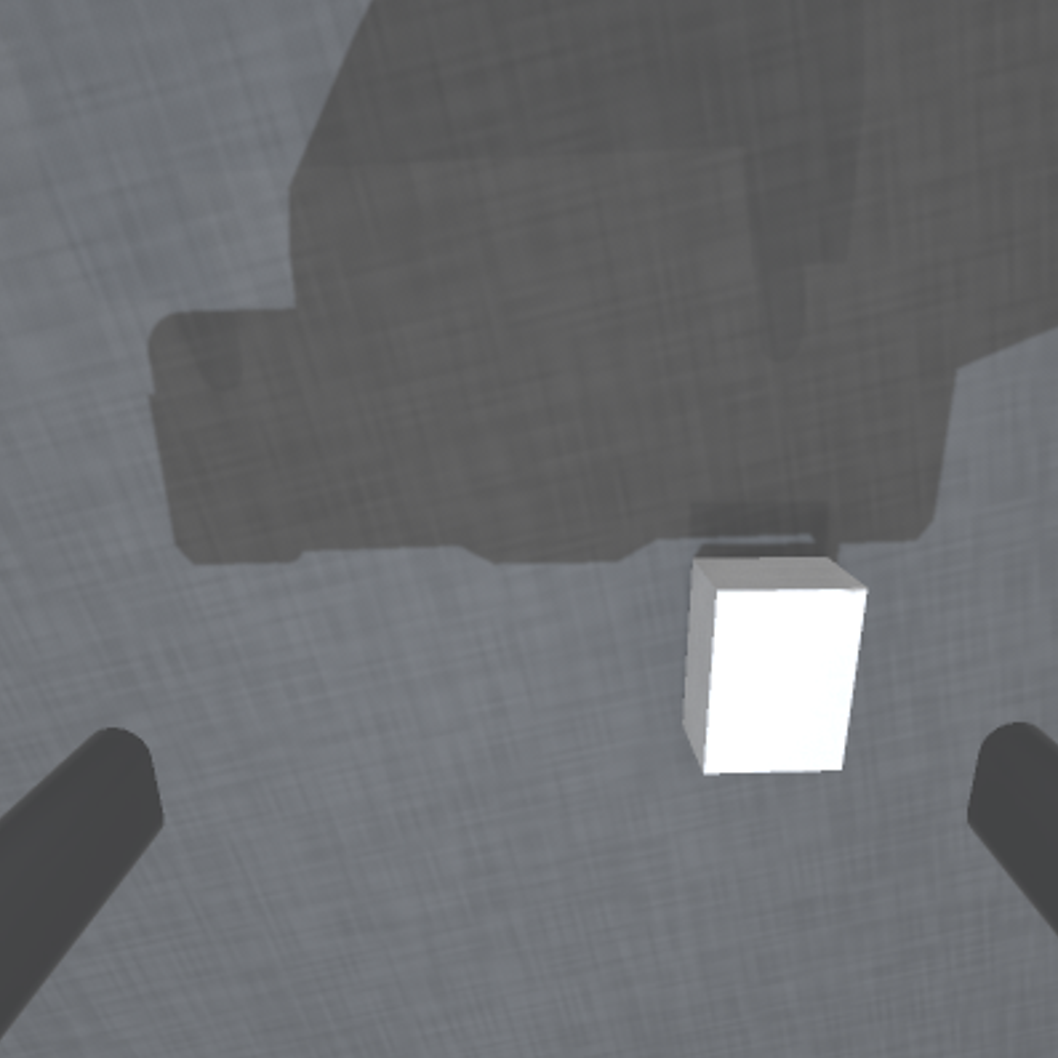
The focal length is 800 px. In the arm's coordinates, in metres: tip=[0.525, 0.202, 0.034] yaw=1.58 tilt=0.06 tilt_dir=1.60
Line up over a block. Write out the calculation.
Block: at (771, 662)
Spot straight below the gripper: (537, 571)
Offset right in the picture ≈ 0.050 m
Offset up in the picture ≈ -0.014 m
Picture right, in the arm's axes = (cos(yaw), sin(yaw)) = (cos(1.58), sin(1.58)) = (-0.009, 1.000)
Picture up, in the arm's axes = (-sin(yaw), cos(yaw)) = (-1.000, -0.009)
Move = offset right · picture right + offset up · picture up = 0.050 · (-0.009, 1.000) + (-0.014) · (-1.000, -0.009) = (0.014, 0.050) m
New position = tip + move = (0.525, 0.202) + (0.014, 0.050) = (0.539, 0.252) m
Length of the move = √(0.014² + 0.050²) = 0.052 m
Already lined up (within 0.02 m)? 0.052 ≥ 0.02, so no
